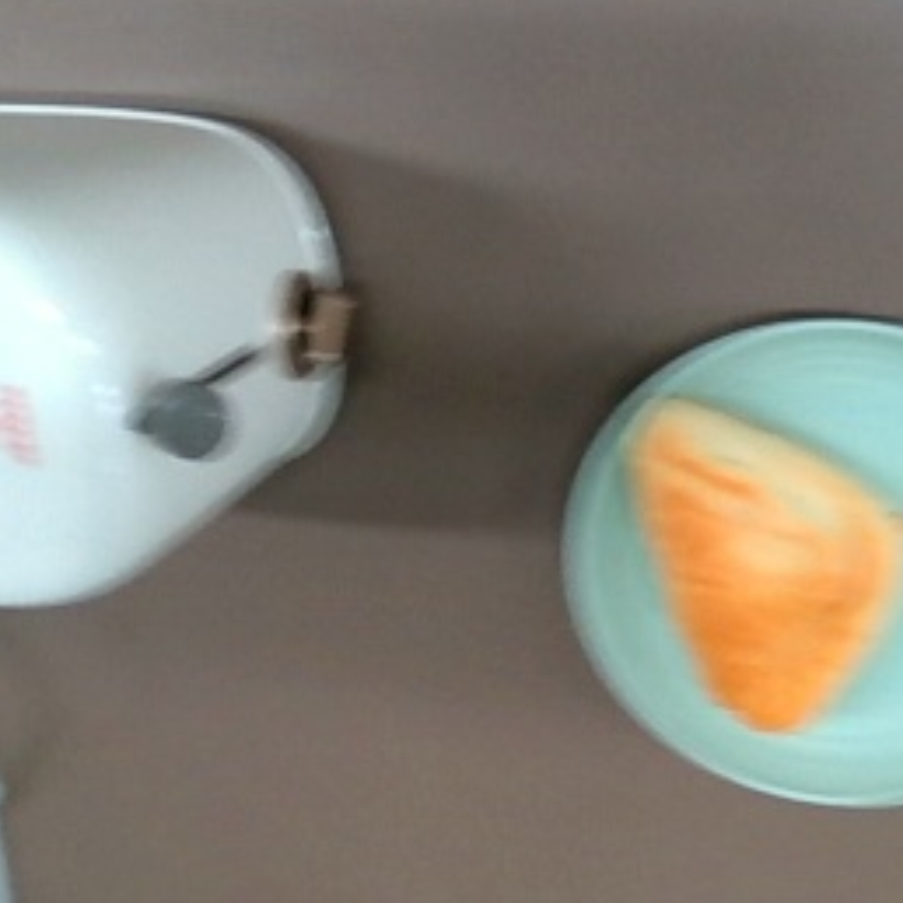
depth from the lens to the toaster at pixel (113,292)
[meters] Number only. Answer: 0.379
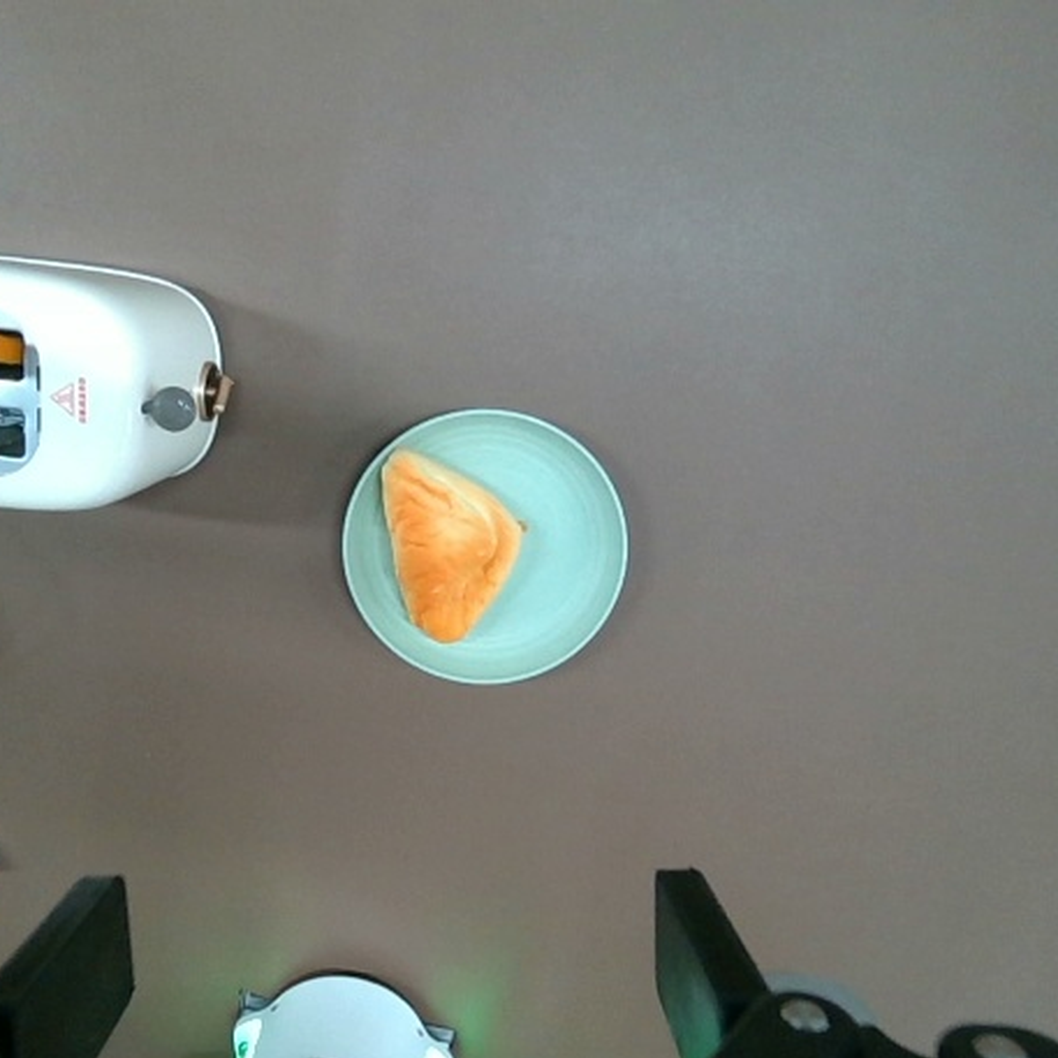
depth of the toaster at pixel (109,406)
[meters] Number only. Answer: 0.471
